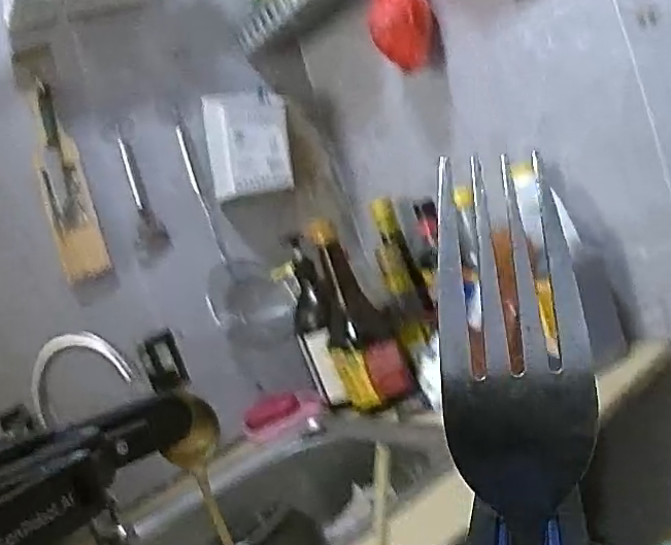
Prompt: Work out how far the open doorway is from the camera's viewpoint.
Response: I don't see an open doorway.

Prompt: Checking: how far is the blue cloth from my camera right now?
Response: I can't spot any blue cloth.

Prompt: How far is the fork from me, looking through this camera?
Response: The fork sits 97 mm from the camera.

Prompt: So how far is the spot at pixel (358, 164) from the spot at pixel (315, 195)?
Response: The direct distance between the spot at pixel (358, 164) and the spot at pixel (315, 195) works out to 86 mm.

